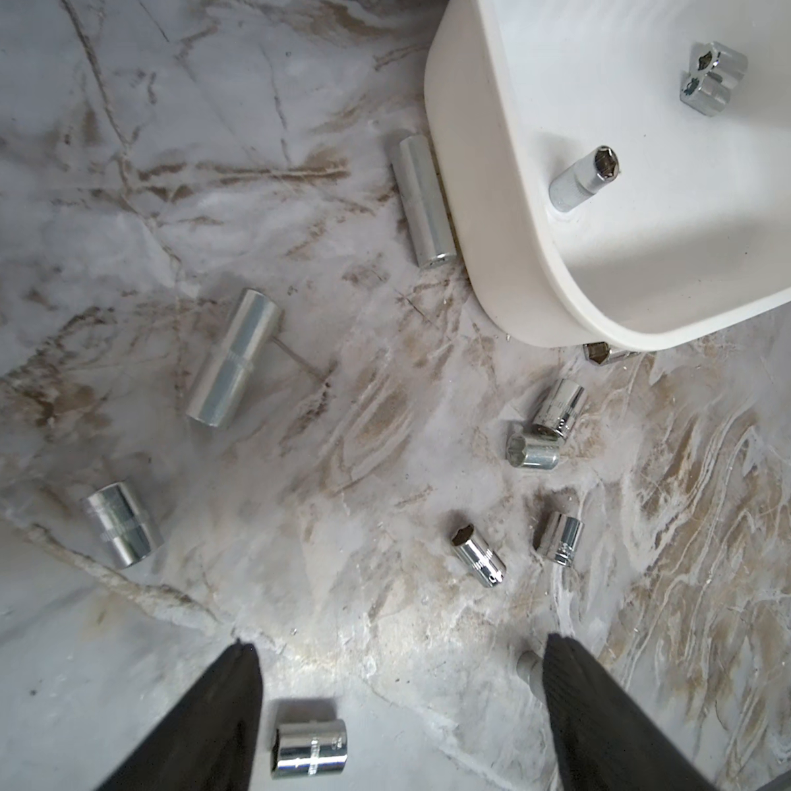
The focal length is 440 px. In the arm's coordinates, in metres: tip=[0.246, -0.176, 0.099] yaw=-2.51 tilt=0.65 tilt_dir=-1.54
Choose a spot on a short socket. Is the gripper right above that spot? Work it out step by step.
Short socket: at (310, 746)
Where the gripper would land: (315, 560)
Error right in the image ≈ -0.005 m
Error up in the image ≈ -0.059 m
Image right, in the arm's axes = (cos(yaw), sin(yaw)) = (cos(-2.51), sin(-2.51)) = (-0.807, -0.590)
Image up, in the arm's axes = (-sin(yaw), cos(yaw)) = (0.590, -0.807)
Move = error right × image right + error up × image up = -0.005 × (-0.807, -0.590) + (-0.059) × (0.590, -0.807) = (-0.031, 0.051) m
Target = tip + move = (0.246, -0.176) + (-0.031, 0.051) = (0.215, -0.125) m
Distance to move = √((-0.031)² + 0.051²) = 0.060 m
Lined up (within 0.02 m)? 0.060 ≥ 0.02, so no
